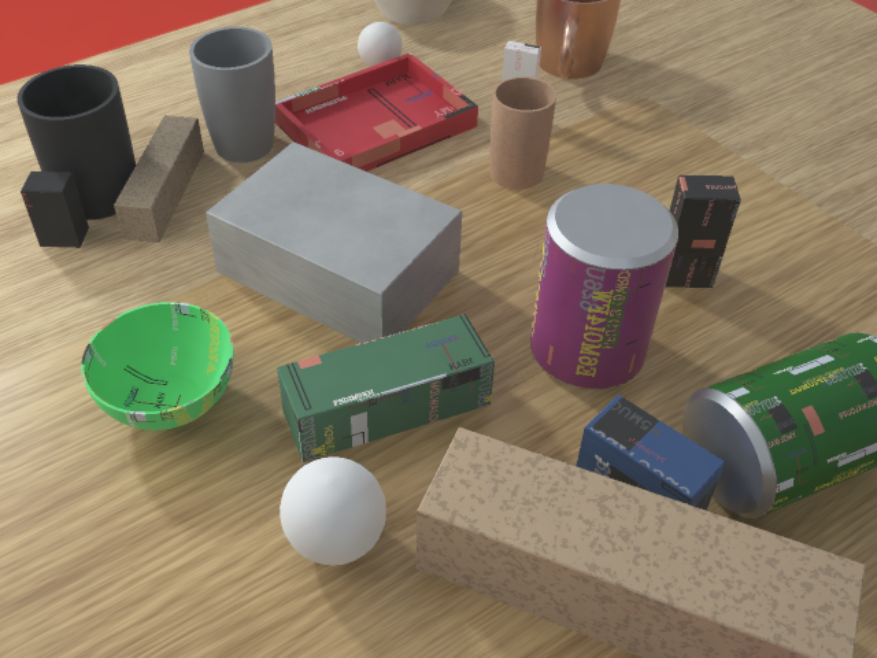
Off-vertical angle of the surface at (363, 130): 90°
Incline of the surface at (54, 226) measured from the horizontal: 90°
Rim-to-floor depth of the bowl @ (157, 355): 0.040 m
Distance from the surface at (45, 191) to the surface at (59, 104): 0.091 m
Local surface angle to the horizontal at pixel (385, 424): 90°
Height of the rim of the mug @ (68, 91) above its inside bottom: 0.087 m
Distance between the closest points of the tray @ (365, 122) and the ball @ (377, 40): 0.006 m
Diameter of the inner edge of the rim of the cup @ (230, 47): 0.056 m
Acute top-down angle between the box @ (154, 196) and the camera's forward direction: 6°
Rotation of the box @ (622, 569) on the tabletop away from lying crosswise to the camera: 22°
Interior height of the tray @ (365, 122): 0.015 m
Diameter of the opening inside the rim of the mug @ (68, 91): 0.064 m
